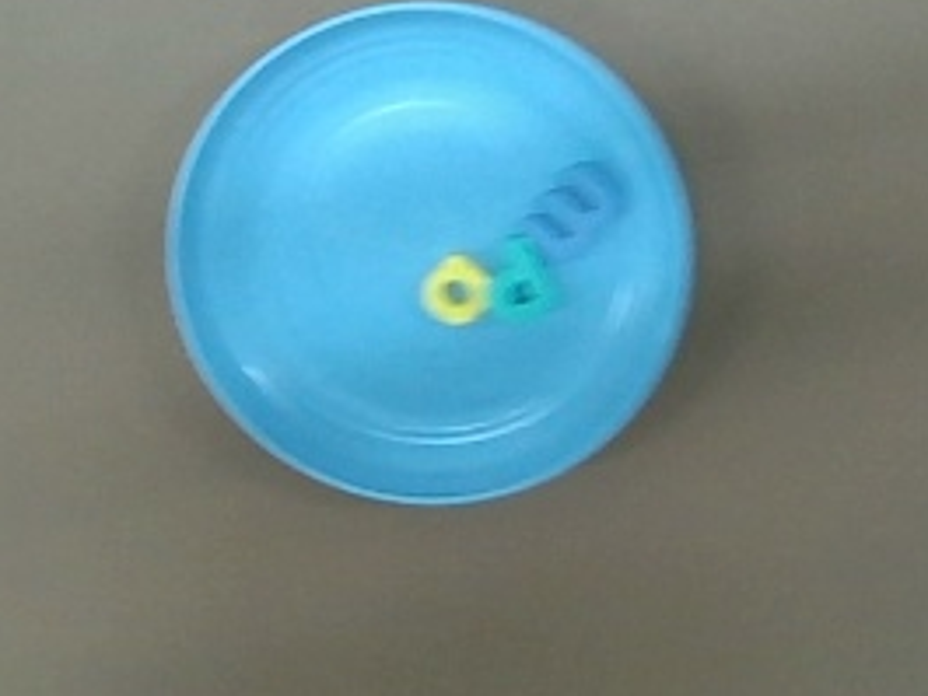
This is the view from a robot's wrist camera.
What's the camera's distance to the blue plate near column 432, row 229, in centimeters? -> 53.6 cm.
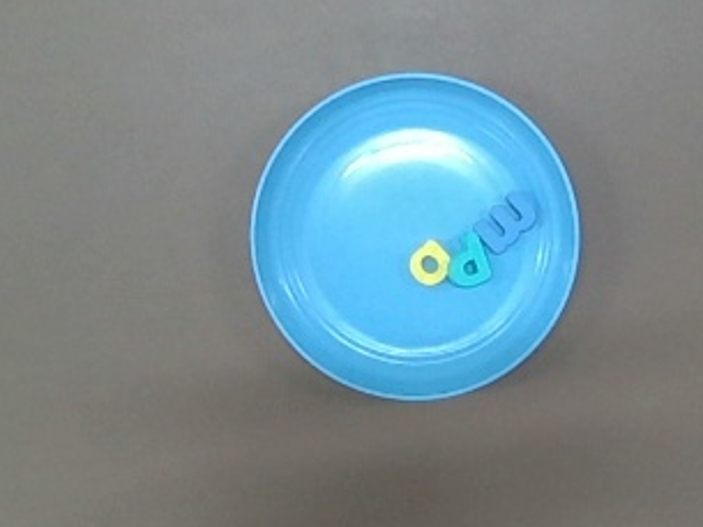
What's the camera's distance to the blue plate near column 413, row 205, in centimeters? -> 55.4 cm.
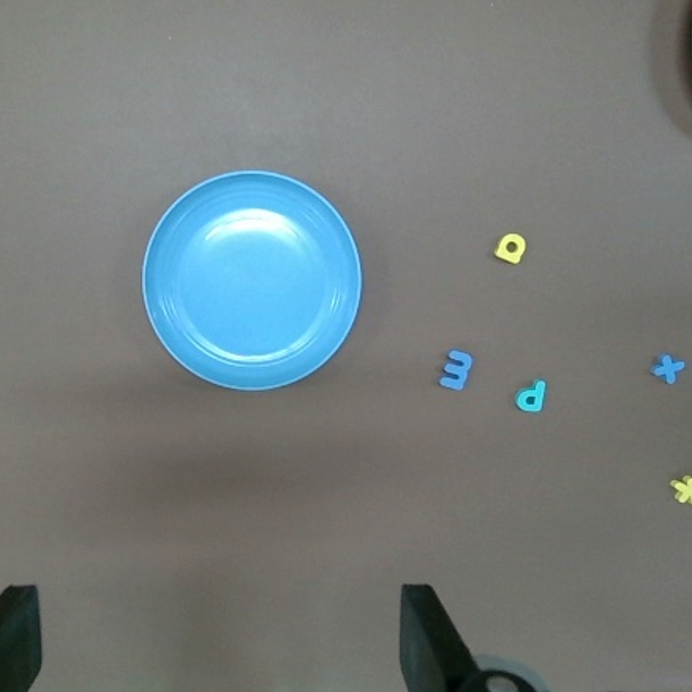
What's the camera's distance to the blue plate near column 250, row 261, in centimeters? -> 57.0 cm.
